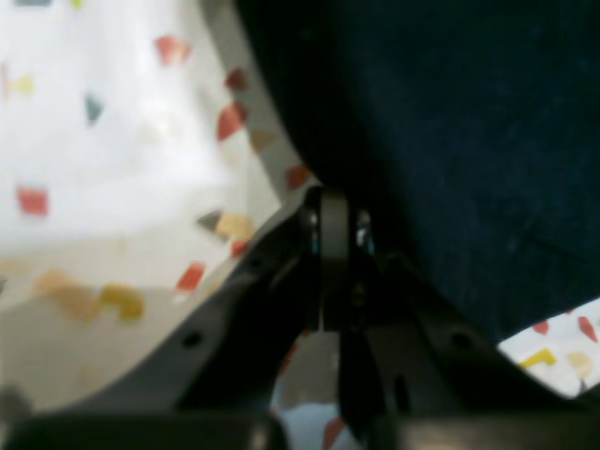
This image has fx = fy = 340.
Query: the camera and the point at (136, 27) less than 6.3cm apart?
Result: No
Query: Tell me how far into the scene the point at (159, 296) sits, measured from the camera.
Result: 10.5cm
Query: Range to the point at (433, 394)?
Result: 5.8cm
